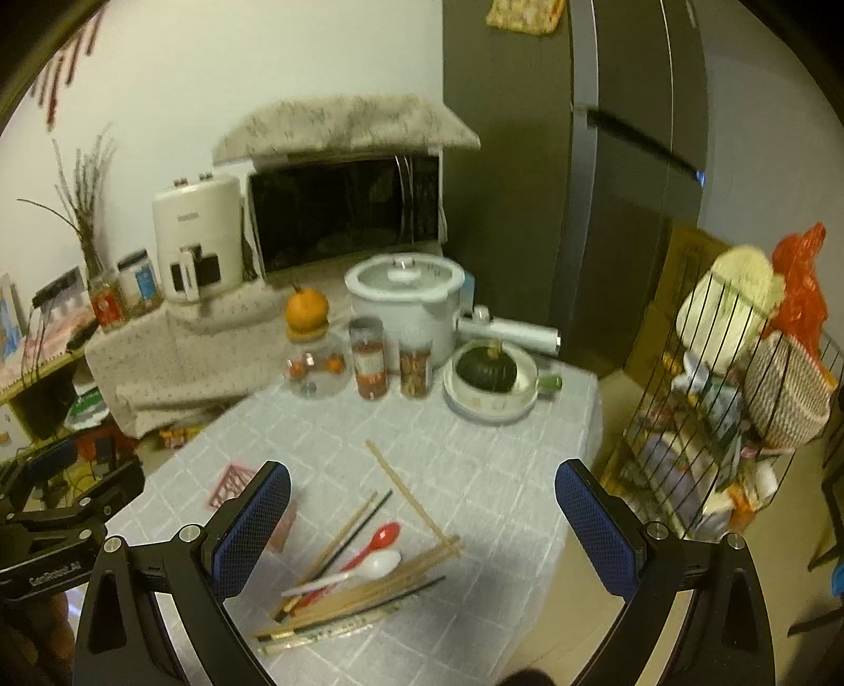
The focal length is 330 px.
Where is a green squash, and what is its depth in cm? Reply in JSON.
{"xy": [485, 368], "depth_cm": 51.3}
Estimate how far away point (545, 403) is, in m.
0.583
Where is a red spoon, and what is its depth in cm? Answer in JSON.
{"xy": [385, 534], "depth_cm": 37.3}
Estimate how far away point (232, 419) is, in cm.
54.3
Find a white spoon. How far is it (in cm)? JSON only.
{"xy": [379, 563], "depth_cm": 34.8}
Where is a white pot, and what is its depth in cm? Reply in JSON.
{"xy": [411, 291], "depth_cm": 55.3}
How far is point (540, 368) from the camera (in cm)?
66.9
